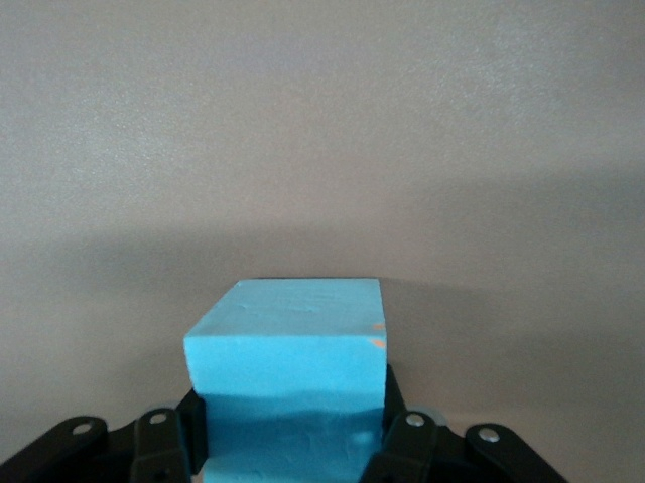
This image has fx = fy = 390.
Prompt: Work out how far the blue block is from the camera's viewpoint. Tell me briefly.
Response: Somewhere near 11.7 centimeters.

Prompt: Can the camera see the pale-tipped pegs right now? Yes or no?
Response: no

